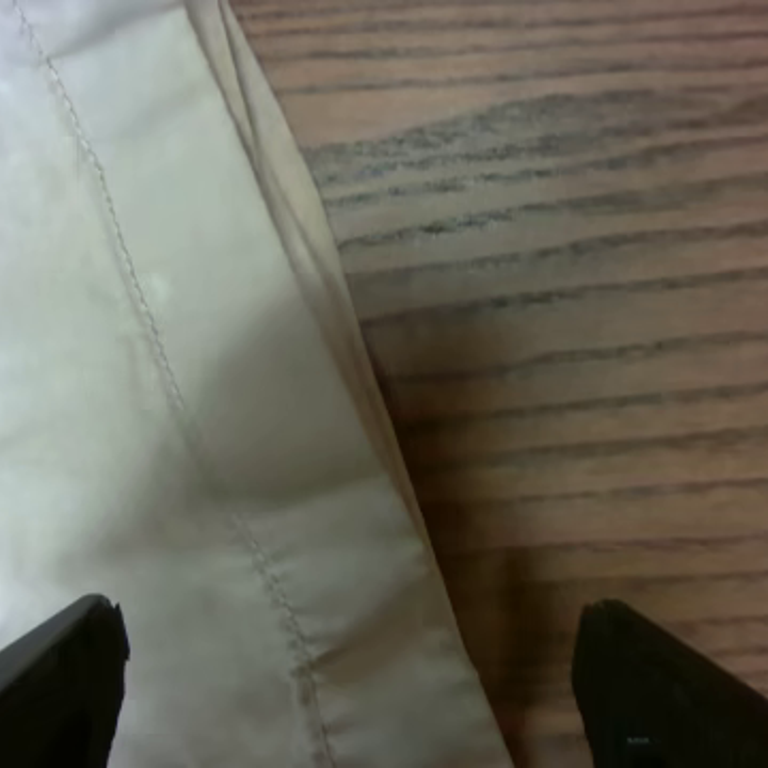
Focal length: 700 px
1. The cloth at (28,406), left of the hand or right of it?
Left, as far as I can tell.
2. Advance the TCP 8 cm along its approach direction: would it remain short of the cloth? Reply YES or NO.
NO.
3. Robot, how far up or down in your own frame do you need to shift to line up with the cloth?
0.8 cm up relative to the gripper axis.
